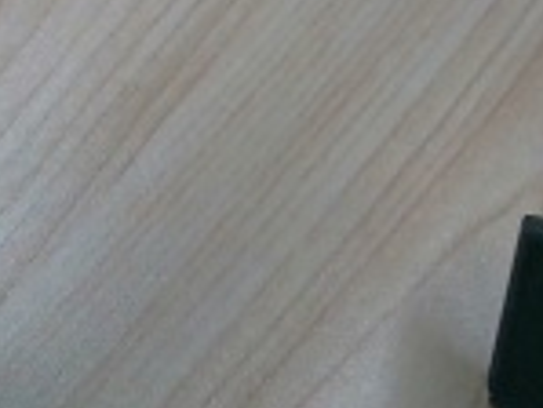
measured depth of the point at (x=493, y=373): 10.4 cm.
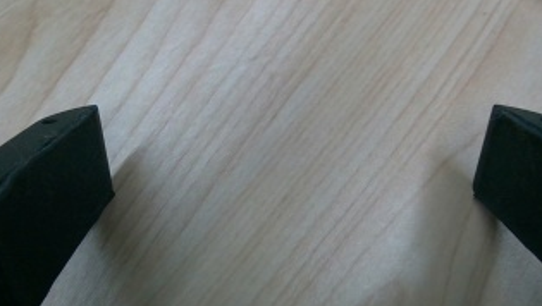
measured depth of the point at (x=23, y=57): 10.7 cm.
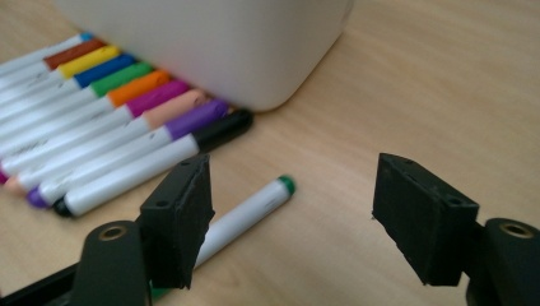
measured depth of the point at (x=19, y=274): 15.2 cm.
